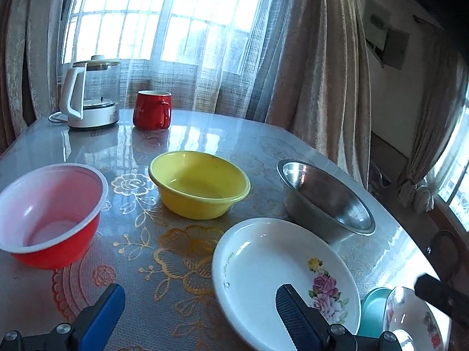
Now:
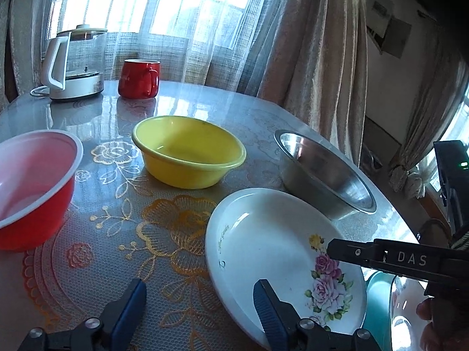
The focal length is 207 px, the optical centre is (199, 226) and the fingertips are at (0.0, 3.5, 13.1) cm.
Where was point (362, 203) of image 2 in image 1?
[362, 225]
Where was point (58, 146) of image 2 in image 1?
[82, 179]
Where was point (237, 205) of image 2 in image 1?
[240, 234]
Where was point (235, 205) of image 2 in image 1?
[239, 234]
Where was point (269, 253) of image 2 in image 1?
[270, 275]
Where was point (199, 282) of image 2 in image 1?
[207, 300]
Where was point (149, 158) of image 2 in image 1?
[163, 192]
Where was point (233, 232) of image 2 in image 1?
[237, 258]
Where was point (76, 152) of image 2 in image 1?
[102, 189]
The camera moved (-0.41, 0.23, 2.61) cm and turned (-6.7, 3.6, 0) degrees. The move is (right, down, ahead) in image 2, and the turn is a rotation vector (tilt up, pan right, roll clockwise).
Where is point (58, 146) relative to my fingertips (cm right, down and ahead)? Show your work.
Match in image 1: (82, 179)
Lens distortion: too large to triangulate
Depth ≈ 13.3 cm
Right of the camera ≈ -11.8 cm
Down from the camera ≈ -6.7 cm
From the fingertips = (right, down, depth) - fingertips = (-11.8, -6.7, 13.3) - (0.0, 3.5, 13.1) = (-11.8, -10.2, 0.2) cm
Between the fingers? no
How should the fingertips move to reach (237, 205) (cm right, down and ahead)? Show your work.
Match in image 1: (240, 234)
Lens distortion: small
Corrected for the turn = (240, 234) rotated by (6.7, -3.6, 0) degrees = (227, 210)
Shift in x = 227 - 237 = -10 px
Pixels from centre = 227 - 199 = 28 px
Depth = (focal length × move right - pixels from centre × move ahead) / shift = (207 × (-0.41) - 28 × 2.61) / (-10) = (-84.87 - 73.08) / (-10) = -157.95 / (-10) = 15.8 cm
Right of the camera = (x - centre x) × depth / focal length = (237 - 199) × 15.8 / 207 = 2.9 cm
Down from the camera = (y - centre y) × depth / focal length = (205 - 226) × 15.8 / 207 = -1.6 cm
From the fingertips = (right, down, depth) - fingertips = (2.9, -1.6, 15.8) - (0.0, 3.5, 13.1) = (2.9, -5.1, 2.7) cm
Between the fingers? no
